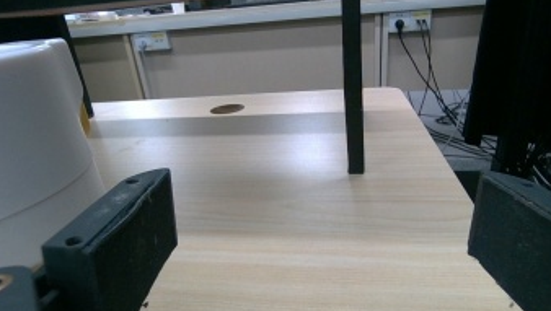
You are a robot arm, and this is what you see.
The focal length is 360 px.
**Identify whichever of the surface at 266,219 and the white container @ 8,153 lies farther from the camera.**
The farther one is the surface at 266,219.

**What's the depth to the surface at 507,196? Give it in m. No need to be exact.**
That's 0.08 m.

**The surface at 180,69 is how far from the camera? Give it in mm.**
Looks like 1582 mm.

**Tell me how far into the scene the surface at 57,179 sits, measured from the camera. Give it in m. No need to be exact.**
Roughly 0.10 m.

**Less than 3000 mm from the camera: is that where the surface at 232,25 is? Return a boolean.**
true

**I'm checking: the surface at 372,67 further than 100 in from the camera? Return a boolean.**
false

